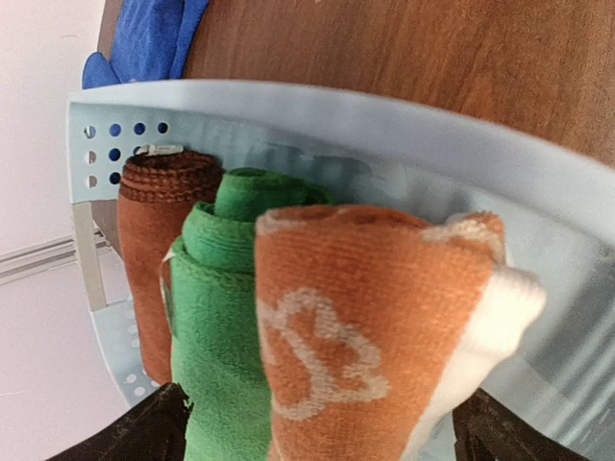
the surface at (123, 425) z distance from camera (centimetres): 6.4
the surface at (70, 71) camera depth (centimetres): 30.1
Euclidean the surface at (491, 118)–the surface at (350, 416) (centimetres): 10.3
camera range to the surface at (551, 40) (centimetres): 7.5
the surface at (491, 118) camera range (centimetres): 9.6
